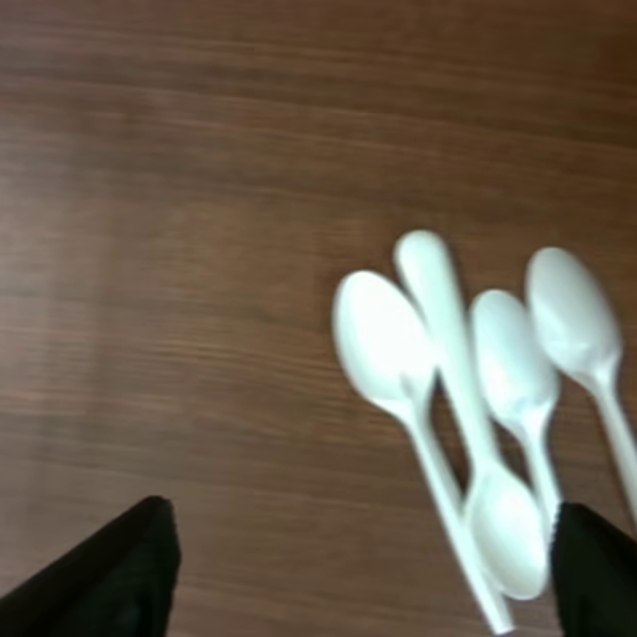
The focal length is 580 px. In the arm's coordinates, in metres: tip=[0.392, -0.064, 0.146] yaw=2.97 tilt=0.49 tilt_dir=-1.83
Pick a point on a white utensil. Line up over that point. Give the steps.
White utensil: pixel (574, 319)
Going straight down, the gripper lands at: (347, 416)
Offset right in the image ≈ 0.099 m
Offset up in the image ≈ 0.043 m
Image right, in the arm's axes = (cos(yaw), sin(yaw)) = (cos(2.97), sin(2.97)) = (-0.985, 0.171)
Image up, in the arm's axes = (-sin(yaw), cos(yaw)) = (-0.171, -0.985)
Move = offset right × image right + offset up × image up = 0.099 × (-0.985, 0.171) + 0.043 × (-0.171, -0.985) = (-0.105, -0.025) m
Target = tip + move = (0.392, -0.064) + (-0.105, -0.025) = (0.287, -0.089) m
Distance to move = √((-0.105)² + (-0.025)²) = 0.108 m
Lined up already (within 0.02 m)? 0.108 ≥ 0.02, so no
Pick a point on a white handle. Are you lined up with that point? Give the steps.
White handle: pixel (425, 268)
Going straight down, the gripper lands at: (347, 416)
Offset right in the image ≈ 0.032 m
Offset up in the image ≈ 0.064 m
Image right, in the arm's axes = (cos(yaw), sin(yaw)) = (cos(2.97), sin(2.97)) = (-0.985, 0.171)
Image up, in the arm's axes = (-sin(yaw), cos(yaw)) = (-0.171, -0.985)
Move = offset right × image right + offset up × image up = 0.032 × (-0.985, 0.171) + 0.064 × (-0.171, -0.985) = (-0.042, -0.058) m
Target = tip + move = (0.392, -0.064) + (-0.042, -0.058) = (0.350, -0.122) m
Distance to move = √((-0.042)² + (-0.058)²) = 0.072 m
Lined up (within 0.02 m)? 0.072 ≥ 0.02, so no
